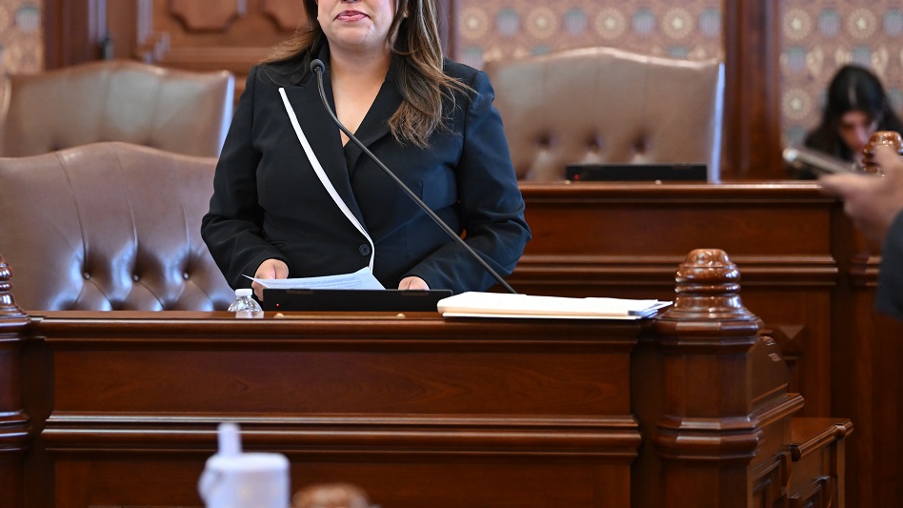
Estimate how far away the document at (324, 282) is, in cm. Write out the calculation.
Opposite edges: (248, 277), (376, 277)
Actual size ≈ 22.3 cm
Size in pixels = 376 - 248 = 128 px
Focal length ≈ 3800 px
Distance = focal length × actual size / size in pixels = 3800 × 22.3 / 128 = 662.0 cm
